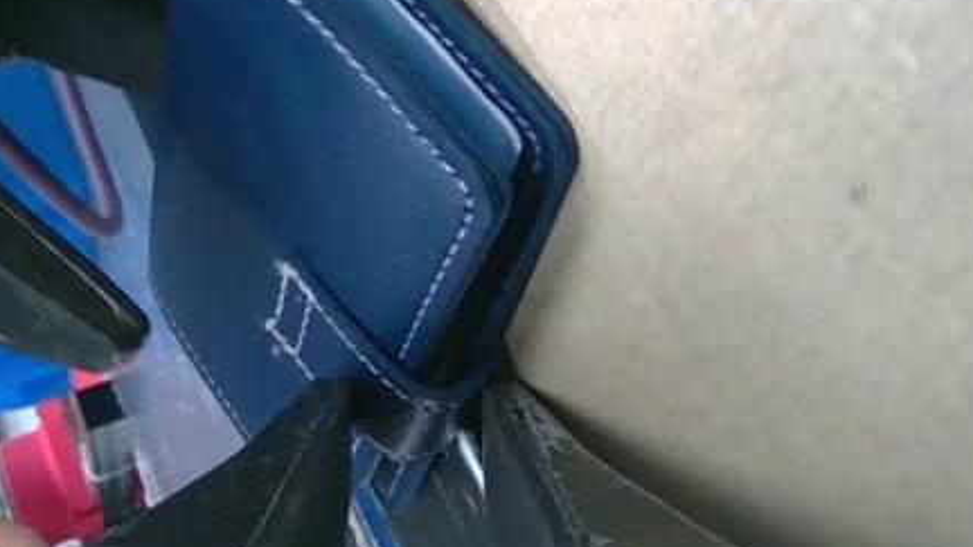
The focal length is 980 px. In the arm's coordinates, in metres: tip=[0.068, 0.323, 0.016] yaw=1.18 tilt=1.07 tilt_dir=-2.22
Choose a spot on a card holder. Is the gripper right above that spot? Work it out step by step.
Card holder: pixel (366, 163)
Going straight down, the gripper lands at: (415, 404)
Offset right in the image: about -0.007 m
Offset up in the image: about 0.039 m
Image right, in the arm's axes = (cos(yaw), sin(yaw)) = (cos(1.18), sin(1.18)) = (0.381, 0.925)
Image up, in the arm's axes = (-sin(yaw), cos(yaw)) = (-0.925, 0.381)
Move = offset right * image right + offset up * image up = -0.007 * (0.381, 0.925) + 0.039 * (-0.925, 0.381) = (-0.039, 0.008) m
Goal = tip + move = (0.068, 0.323) + (-0.039, 0.008) = (0.029, 0.331) m
Length of the move = sqrt((-0.039)^2 + 0.008^2) = 0.040 m
Lined up (within 0.02 m)? 0.040 >= 0.02, so no
